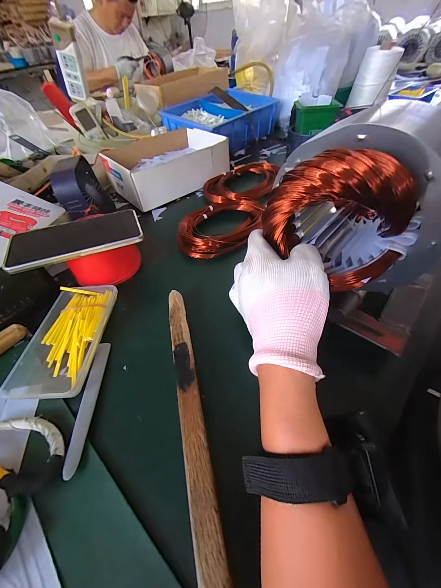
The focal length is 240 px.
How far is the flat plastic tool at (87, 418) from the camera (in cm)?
24.8
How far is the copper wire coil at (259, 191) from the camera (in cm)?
52.9
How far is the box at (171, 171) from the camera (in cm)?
55.5
